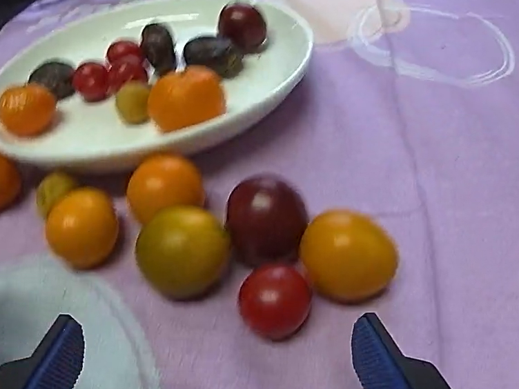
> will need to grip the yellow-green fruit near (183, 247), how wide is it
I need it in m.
0.04 m.
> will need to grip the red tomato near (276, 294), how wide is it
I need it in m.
0.03 m.
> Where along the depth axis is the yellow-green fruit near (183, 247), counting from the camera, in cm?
17 cm.
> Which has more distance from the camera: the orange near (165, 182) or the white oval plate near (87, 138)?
The white oval plate.
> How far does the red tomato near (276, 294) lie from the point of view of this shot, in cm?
16 cm.
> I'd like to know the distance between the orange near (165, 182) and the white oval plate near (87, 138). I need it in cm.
10 cm.
